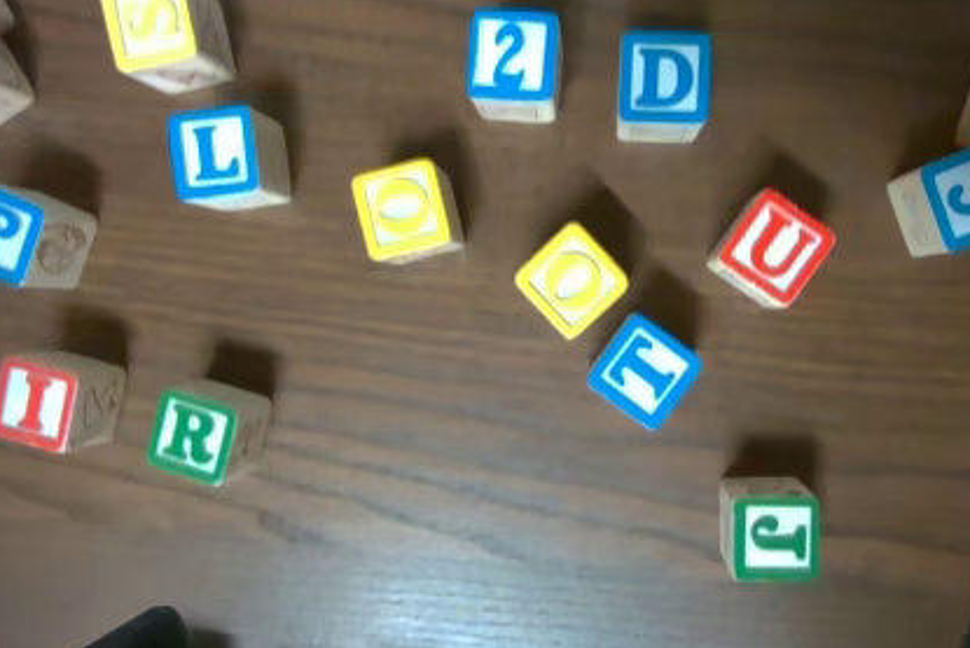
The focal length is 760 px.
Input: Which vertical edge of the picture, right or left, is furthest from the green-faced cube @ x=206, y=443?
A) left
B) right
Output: B
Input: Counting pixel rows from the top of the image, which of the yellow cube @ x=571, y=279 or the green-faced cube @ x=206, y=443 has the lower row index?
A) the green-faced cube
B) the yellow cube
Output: B
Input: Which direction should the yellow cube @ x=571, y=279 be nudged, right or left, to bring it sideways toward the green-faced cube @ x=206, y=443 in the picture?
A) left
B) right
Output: A
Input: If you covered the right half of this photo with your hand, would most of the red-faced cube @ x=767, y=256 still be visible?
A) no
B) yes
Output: A
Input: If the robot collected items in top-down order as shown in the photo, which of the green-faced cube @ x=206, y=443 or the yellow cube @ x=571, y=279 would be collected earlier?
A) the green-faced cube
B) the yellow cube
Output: B
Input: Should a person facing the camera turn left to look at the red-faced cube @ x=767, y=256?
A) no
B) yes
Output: B
